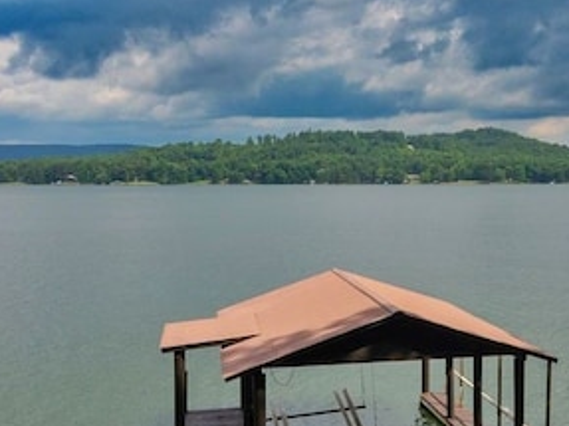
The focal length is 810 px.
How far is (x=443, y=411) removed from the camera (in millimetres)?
18712

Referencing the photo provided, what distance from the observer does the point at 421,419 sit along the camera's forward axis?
1906 centimetres

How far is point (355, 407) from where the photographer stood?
1945 cm

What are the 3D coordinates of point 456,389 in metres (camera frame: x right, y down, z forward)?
(4.68, 4.79, 21.57)

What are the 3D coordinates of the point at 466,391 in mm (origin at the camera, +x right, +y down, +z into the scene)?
(4993, 4889, 21722)

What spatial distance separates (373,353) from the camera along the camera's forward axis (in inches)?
505

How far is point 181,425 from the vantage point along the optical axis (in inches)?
536

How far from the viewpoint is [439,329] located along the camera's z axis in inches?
503

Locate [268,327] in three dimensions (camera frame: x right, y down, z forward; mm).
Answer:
(-255, 2057, 14576)

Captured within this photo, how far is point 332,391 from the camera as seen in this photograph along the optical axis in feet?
71.8

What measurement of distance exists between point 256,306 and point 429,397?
5526mm

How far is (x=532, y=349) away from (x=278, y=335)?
4203mm

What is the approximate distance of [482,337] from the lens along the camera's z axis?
1286 centimetres

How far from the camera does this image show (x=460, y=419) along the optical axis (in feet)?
59.0
